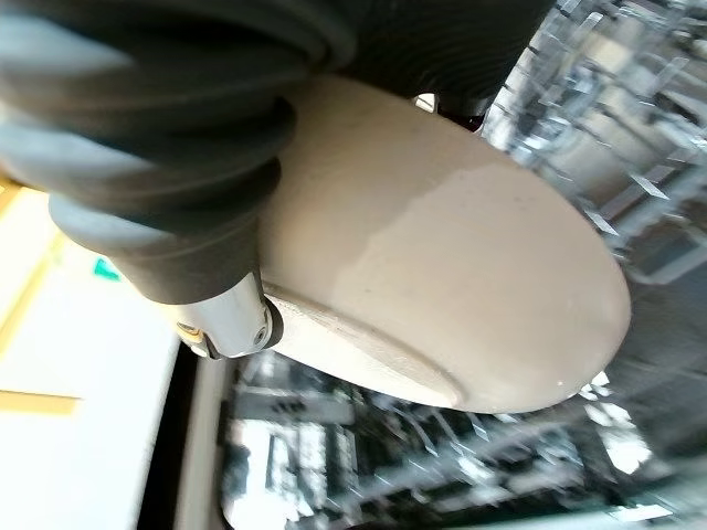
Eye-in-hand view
What's the spatial distance between the spot at pixel 441,371 and the spot at pixel 239,255?
A) 10.6 in
B) 5.2 in
C) 2.6 in
=> C)
If I'm looking through this camera, how far away is the spot at pixel 335,250?
A) 2.2 in
B) 3.2 in
=> B)
At what distance from the camera does the spot at pixel 527,30 appear?
A) 5.9 in
B) 1.5 in
C) 3.0 in
=> C)
For this image, determine the depth of the spot at pixel 376,141.
A) 2.9 in
B) 4.2 in
=> A)
The spot at pixel 383,357 closer than the spot at pixel 200,235?
A) No
B) Yes
=> A)
So how far away from us is the spot at pixel 239,255 in this picture?
A) 0.8 in
B) 1.5 in
C) 0.4 in
D) 2.9 in
=> D)
